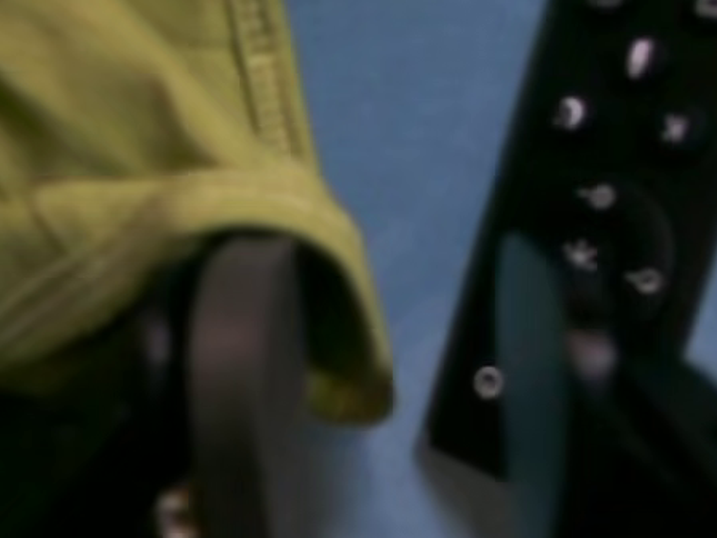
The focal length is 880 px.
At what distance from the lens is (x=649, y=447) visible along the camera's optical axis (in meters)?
0.079

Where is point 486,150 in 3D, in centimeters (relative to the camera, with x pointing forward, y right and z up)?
(15.8, 2.3, 2.1)

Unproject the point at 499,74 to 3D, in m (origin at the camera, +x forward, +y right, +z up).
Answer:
(0.158, 0.025, 0.034)

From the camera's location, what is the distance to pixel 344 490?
16.1 cm

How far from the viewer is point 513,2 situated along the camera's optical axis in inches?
6.21

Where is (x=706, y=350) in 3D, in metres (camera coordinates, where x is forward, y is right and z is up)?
(0.160, 0.065, -0.015)

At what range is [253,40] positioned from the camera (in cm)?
13.4

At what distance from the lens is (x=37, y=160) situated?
0.128 metres

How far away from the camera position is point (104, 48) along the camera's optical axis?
127 mm

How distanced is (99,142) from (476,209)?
0.066 meters

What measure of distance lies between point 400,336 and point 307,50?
0.174 ft

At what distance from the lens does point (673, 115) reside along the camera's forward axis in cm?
14.3

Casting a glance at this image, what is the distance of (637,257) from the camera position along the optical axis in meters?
0.144

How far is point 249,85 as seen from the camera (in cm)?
13.3
